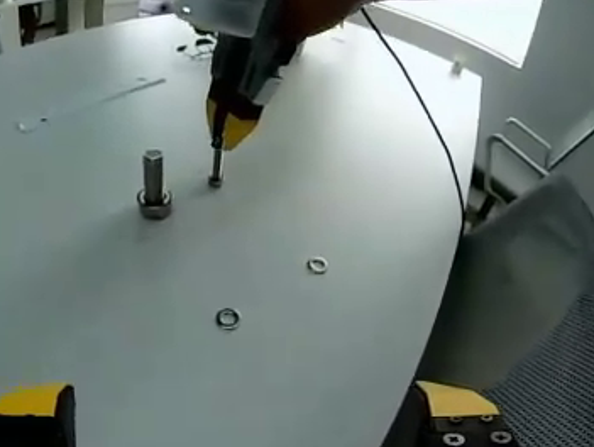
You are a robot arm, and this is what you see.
Depth estimate for the small bolt at (215, 173), please. Answer in a sentence.
Answer: The distance between the lens and the small bolt at (215, 173) is 0.383 m.
Say which is nearer to the lens: the point at (17, 105) or the large bolt at (154, 185). Answer in a sentence.
Answer: In the depth comparison of the point at (17, 105) and the large bolt at (154, 185), the closer one is the large bolt at (154, 185).
i need the depth for the table at (9, 259)
Answer in a sentence.
Answer: The table at (9, 259) appears at a camera distance of 0.243 m.
So how far away from us is the point at (478, 73) in this picture? Answer in a sentence.
Answer: The z-distance from the camera to the point at (478, 73) is 2.035 m.
